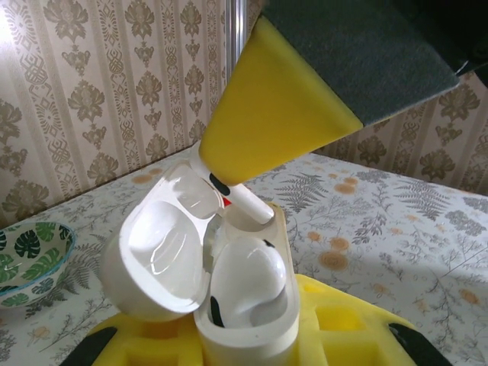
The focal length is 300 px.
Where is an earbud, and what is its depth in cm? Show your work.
Location: (248, 280)
Edges: (210, 282), (285, 282)
Size in pixels = 285 − 210 = 75 px
True size ≈ 1.4 cm
Depth = focal length × true size / size in pixels = 300 × 1.4 / 75 = 5.6 cm
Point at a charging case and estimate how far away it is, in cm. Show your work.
Location: (155, 276)
Edges: (129, 215), (297, 319)
Size in pixels = √((297 − 129)² + (319 − 215)²) = 198 px
True size ≈ 3.7 cm
Depth = focal length × true size / size in pixels = 300 × 3.7 / 198 = 5.6 cm
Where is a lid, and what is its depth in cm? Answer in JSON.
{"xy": [162, 235], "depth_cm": 6.2}
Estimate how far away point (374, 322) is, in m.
0.061
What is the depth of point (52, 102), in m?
0.485
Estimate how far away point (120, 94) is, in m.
0.581
